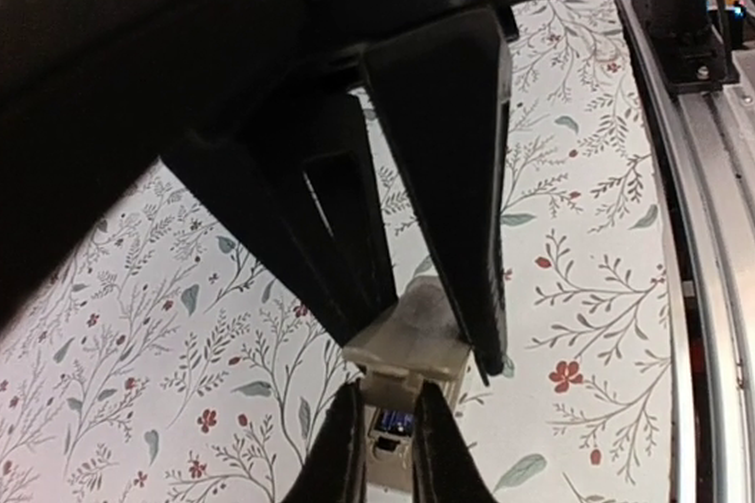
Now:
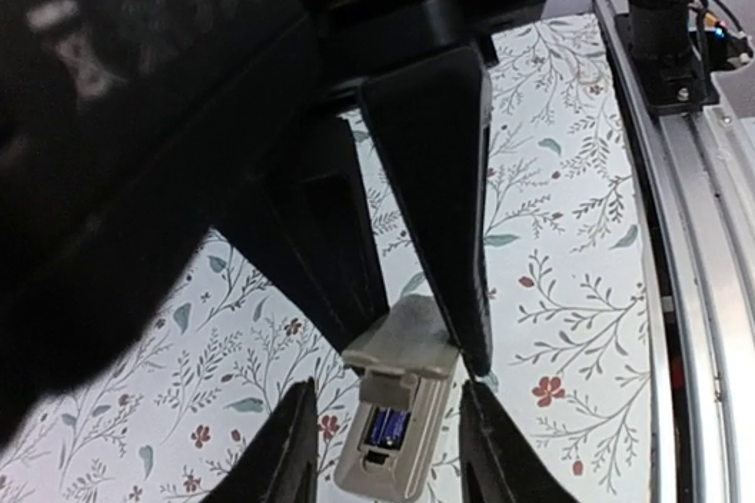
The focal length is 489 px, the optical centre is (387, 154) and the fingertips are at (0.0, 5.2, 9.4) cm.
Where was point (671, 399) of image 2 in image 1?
[691, 385]
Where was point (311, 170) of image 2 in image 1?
[315, 148]
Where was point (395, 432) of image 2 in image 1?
[406, 418]
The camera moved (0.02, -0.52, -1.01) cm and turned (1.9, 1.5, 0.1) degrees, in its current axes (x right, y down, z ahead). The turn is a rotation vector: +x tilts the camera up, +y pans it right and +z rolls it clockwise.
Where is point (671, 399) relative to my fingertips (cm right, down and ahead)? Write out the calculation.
Same point in image 1: (691, 385)
Lens distortion: too large to triangulate
Depth by eye ~ 21.1 cm
Right of the camera ~ 15.4 cm
Down from the camera ~ 13.2 cm
Offset = (right, down, depth) - fingertips = (15.4, 13.2, 21.1) - (0.0, 5.2, 9.4) = (15.4, 8.0, 11.7) cm
Between the fingers? no
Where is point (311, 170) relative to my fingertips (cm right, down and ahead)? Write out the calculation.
Same point in image 1: (315, 148)
Lens distortion: small
Without the rotation = (315, 148) rotated by (-1.9, -1.5, -0.1) degrees = (302, 164)
Parallax in x = 302 - 311 = -9 px, too small to triangulate
Depth by eye ~ 11.3 cm
Right of the camera = (x - centre x) * depth / focal length = (311 - 387) * 11.3 / 489 = -1.8 cm
Down from the camera = (y - centre y) * depth / focal length = (170 - 154) * 11.3 / 489 = 0.4 cm
Offset = (right, down, depth) - fingertips = (-1.8, 0.4, 11.3) - (0.0, 5.2, 9.4) = (-1.8, -4.8, 1.9) cm
Between the fingers? no
